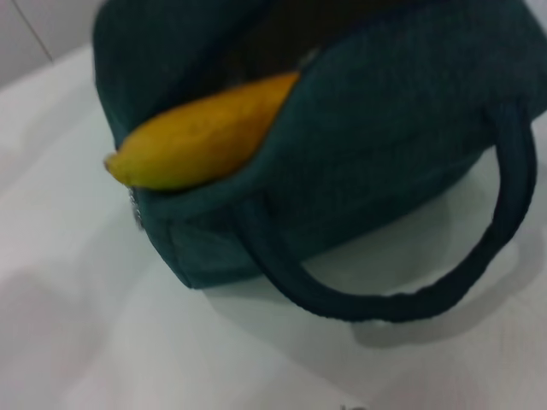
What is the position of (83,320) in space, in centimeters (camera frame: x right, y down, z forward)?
(-14.0, 8.2, 37.2)

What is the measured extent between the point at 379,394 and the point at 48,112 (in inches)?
19.36

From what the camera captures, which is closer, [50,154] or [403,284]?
[403,284]

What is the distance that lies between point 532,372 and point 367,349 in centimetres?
8.6

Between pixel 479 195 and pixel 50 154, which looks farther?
pixel 50 154

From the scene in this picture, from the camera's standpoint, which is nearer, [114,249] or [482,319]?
[482,319]

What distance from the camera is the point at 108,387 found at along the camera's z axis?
0.335m

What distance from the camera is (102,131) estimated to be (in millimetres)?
542

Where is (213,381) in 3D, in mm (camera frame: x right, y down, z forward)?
(-40, 107, 317)

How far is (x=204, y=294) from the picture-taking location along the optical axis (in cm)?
35.6

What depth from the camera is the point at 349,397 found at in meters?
0.288

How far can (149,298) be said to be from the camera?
367 mm

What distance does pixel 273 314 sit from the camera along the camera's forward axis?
33.3 cm

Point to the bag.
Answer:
[385, 145]

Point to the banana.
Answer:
(201, 137)

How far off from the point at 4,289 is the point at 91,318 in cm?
9.7

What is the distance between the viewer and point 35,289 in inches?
15.98

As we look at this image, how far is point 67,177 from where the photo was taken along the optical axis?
50.1cm

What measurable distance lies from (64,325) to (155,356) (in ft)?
0.272
